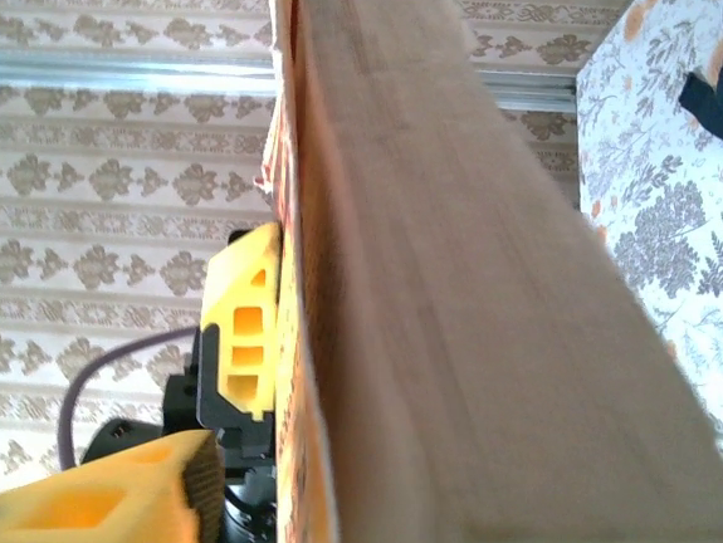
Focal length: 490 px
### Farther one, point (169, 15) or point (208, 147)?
point (208, 147)

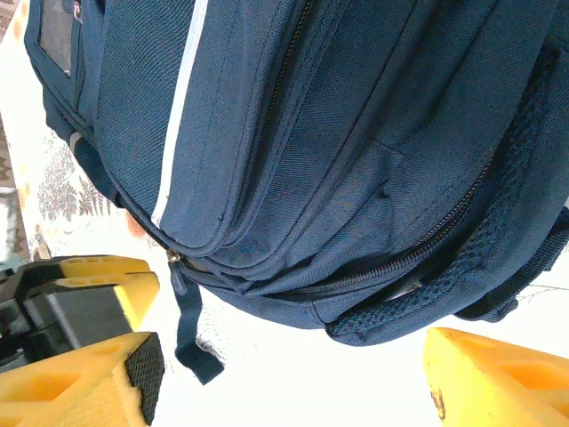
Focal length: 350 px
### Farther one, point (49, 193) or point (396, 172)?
point (49, 193)

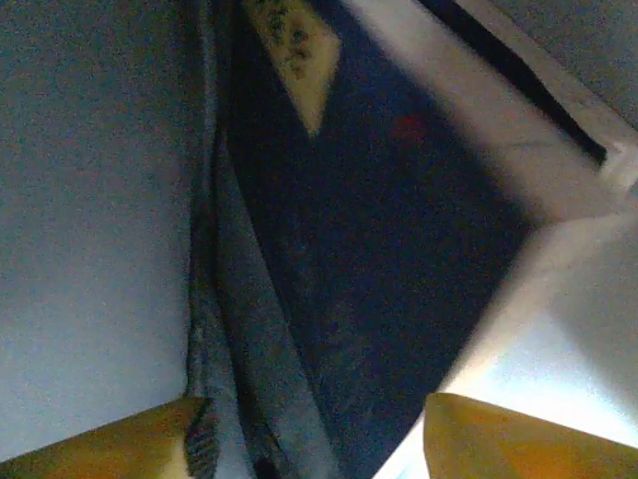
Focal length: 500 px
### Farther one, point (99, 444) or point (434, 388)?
point (434, 388)

